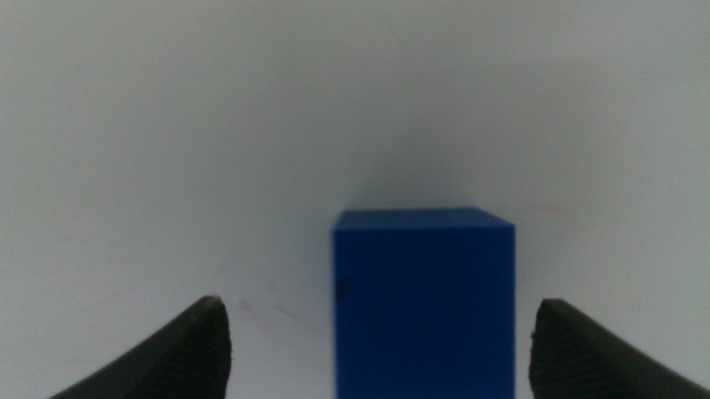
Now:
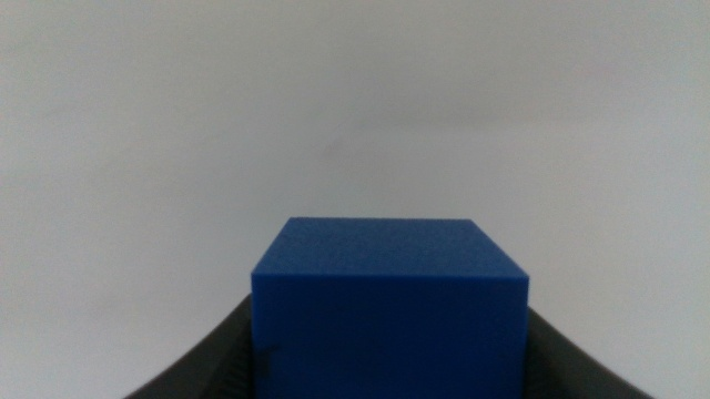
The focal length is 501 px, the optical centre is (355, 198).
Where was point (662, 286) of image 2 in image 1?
out of view
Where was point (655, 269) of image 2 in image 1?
out of view
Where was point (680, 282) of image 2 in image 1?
out of view
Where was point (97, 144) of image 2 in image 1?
out of view
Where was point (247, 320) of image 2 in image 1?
on the gripper
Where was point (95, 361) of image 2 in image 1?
out of view
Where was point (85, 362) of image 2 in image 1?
out of view
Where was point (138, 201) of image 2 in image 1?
out of view
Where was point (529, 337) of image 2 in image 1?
on the gripper
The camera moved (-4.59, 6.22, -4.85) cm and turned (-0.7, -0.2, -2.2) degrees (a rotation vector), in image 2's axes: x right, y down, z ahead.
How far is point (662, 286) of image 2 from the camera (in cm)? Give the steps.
Same point in image 1: out of view, so can't triangulate
Estimated depth ≈ 23.7 cm
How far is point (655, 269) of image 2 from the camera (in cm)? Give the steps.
Same point in image 1: out of view, so can't triangulate
Estimated depth ≈ 23.7 cm
